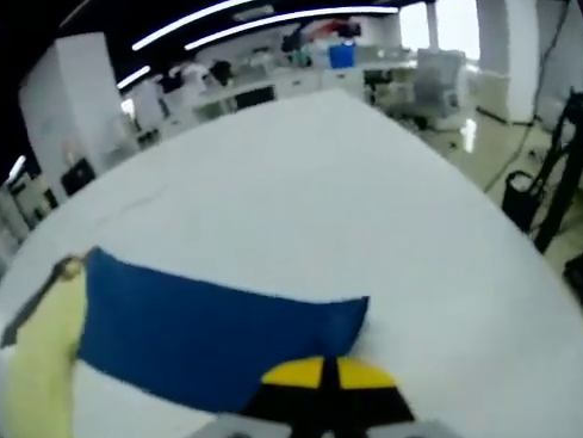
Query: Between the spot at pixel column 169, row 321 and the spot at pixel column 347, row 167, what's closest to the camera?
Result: That's the spot at pixel column 169, row 321.
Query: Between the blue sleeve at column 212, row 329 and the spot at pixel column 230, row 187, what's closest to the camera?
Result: That's the blue sleeve at column 212, row 329.
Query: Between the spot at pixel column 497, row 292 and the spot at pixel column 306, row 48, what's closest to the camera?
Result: That's the spot at pixel column 497, row 292.
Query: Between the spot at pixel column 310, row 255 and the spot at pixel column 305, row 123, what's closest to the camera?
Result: That's the spot at pixel column 310, row 255.
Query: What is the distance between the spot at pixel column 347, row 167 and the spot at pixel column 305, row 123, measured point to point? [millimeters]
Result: Looks like 276 mm.
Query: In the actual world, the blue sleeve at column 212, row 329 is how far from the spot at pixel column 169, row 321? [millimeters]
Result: Just about 51 mm.
